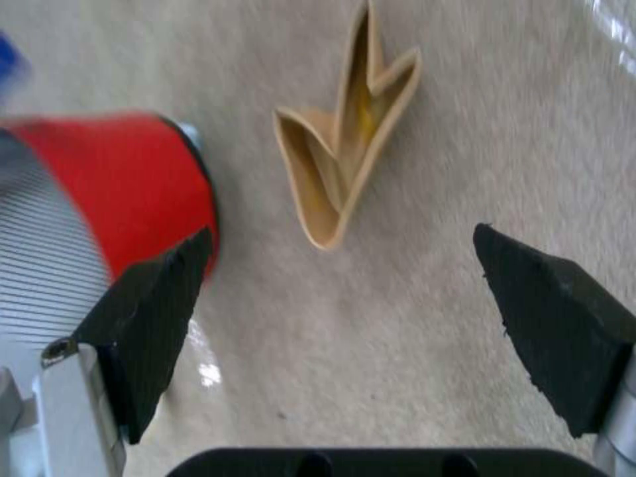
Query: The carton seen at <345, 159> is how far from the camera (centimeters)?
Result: 29.7cm
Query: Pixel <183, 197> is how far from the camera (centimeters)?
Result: 33.7cm
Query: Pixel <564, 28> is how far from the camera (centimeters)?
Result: 22.7cm
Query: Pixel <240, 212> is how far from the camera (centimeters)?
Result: 42.6cm
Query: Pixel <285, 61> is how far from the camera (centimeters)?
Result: 36.3cm
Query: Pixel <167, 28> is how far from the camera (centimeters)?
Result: 47.8cm
